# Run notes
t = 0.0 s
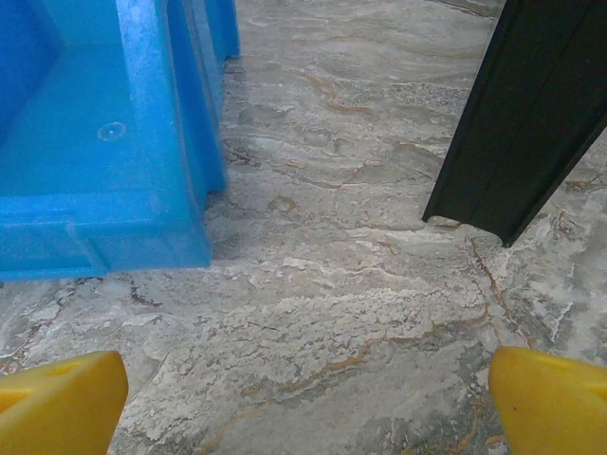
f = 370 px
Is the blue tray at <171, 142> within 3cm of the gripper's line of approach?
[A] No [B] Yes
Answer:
[A]
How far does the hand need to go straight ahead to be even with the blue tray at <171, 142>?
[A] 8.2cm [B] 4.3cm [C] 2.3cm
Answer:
[B]
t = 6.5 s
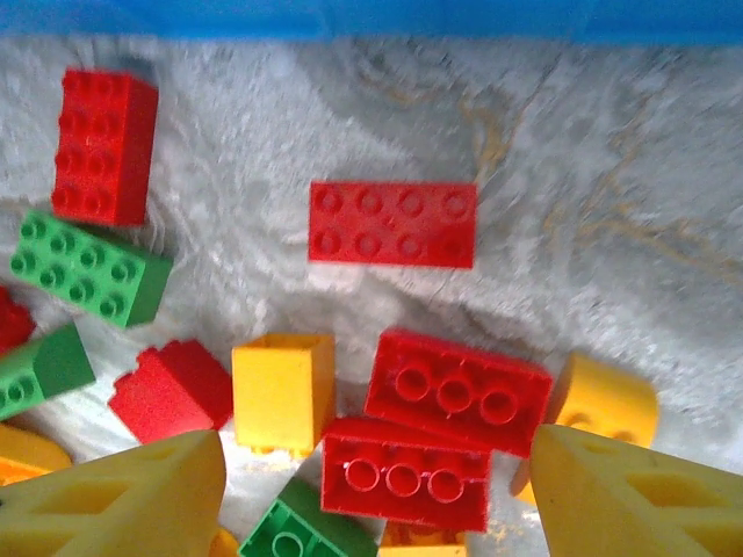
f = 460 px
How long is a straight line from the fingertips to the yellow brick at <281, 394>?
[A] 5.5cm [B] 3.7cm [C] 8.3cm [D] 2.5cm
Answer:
[C]
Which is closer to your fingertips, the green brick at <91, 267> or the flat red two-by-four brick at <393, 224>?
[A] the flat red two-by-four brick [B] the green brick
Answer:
[A]
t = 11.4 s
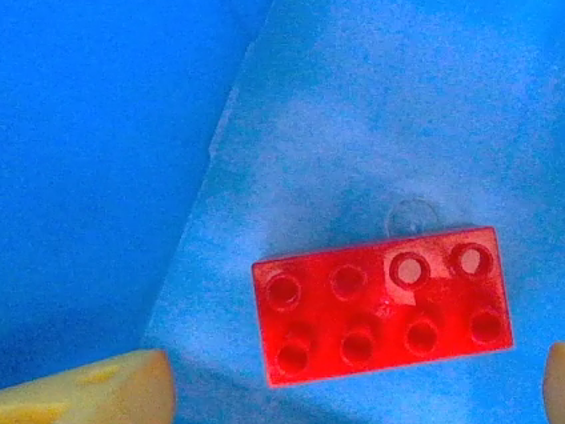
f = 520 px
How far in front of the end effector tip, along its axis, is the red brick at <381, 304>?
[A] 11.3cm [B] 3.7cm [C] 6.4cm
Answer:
[B]
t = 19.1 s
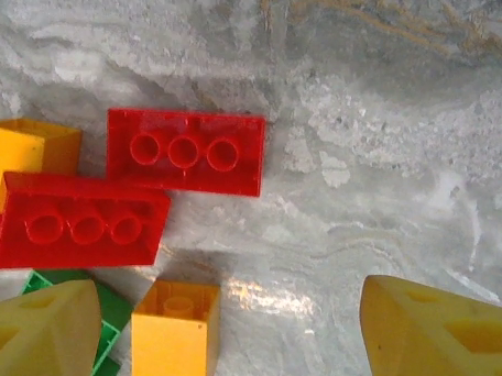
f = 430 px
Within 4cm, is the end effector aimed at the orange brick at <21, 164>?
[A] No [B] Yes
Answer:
[A]
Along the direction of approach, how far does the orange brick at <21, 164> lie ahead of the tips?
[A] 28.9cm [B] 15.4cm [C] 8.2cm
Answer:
[C]
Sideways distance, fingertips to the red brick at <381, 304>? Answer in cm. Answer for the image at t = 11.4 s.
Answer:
0.6cm right
